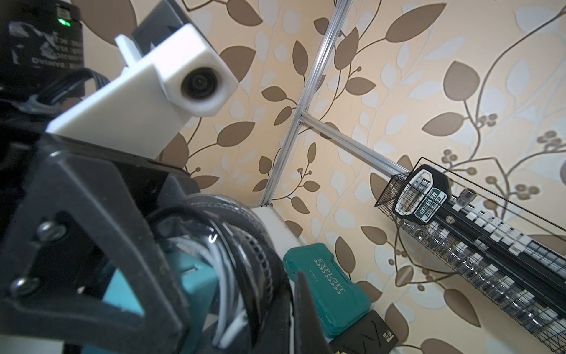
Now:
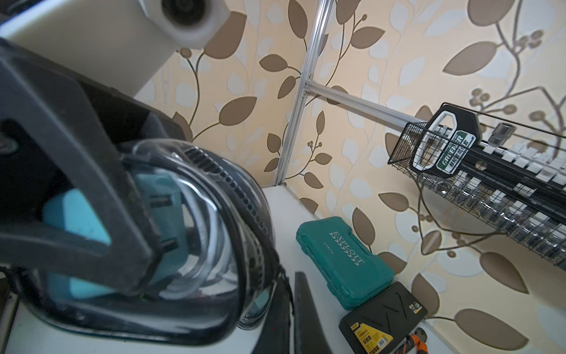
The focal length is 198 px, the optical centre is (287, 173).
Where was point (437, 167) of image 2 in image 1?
[415, 214]
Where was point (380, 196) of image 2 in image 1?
[362, 228]
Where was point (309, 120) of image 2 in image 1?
[301, 148]
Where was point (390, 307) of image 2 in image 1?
[367, 335]
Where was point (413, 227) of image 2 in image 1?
[389, 261]
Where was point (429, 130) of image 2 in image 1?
[410, 183]
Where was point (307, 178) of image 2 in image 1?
[294, 202]
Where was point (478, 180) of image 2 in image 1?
[447, 232]
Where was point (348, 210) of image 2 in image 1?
[331, 238]
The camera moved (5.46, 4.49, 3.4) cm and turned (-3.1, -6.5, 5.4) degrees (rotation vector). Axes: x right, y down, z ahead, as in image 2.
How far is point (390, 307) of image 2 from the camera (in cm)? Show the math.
Match in image 1: (367, 335)
Lens distortion: small, but non-square pixels can throw off triangulation
Depth ≈ 48.7 cm
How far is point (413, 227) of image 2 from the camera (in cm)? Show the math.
Match in image 1: (389, 261)
Lens distortion: small, but non-square pixels can throw off triangulation
Depth ≈ 54.3 cm
